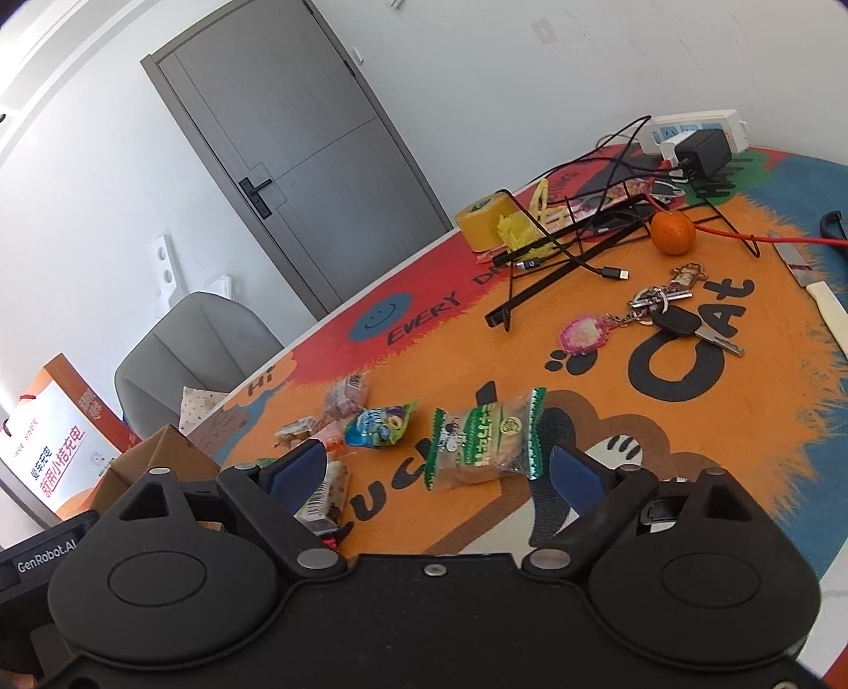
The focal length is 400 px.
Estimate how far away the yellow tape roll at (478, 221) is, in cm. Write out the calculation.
Real span ≈ 7.6 cm
Edge pixels: (464, 237), (516, 207)
Apparent span = √((516 - 464)² + (237 - 207)²) = 60 px
Distance from the camera = focal length · real span / apparent span = 400 · 7.6 / 60 = 50.7 cm
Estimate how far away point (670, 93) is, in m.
0.457
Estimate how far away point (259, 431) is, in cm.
44.0
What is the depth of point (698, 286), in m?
0.255
